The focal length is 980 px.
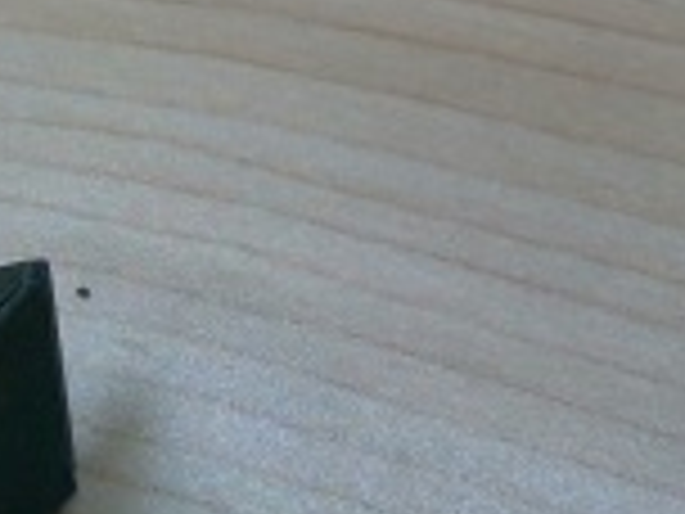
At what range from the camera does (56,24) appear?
4.88 inches

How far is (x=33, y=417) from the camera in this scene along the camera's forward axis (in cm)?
8.0

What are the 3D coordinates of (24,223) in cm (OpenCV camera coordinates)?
(-3.5, -0.4, 11.2)

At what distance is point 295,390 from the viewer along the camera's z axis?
3.95 inches

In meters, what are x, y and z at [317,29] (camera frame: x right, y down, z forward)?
(-0.003, -0.028, 0.120)

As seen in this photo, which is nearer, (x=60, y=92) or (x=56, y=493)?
(x=56, y=493)

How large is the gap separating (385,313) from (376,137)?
22 mm

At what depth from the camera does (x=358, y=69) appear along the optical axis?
11.7cm

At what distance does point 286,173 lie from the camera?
11.1cm

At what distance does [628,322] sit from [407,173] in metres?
0.029

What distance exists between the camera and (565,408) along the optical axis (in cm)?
9.6

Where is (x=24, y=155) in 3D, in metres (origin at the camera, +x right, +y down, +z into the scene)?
(-0.036, -0.012, 0.116)

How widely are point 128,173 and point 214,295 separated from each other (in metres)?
0.019

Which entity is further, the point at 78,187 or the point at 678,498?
the point at 78,187

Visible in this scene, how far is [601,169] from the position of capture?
10.7 cm

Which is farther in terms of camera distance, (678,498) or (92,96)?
(92,96)

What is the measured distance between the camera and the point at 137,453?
99 millimetres

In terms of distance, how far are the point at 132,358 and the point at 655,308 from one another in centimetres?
5.4

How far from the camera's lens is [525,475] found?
0.094 m
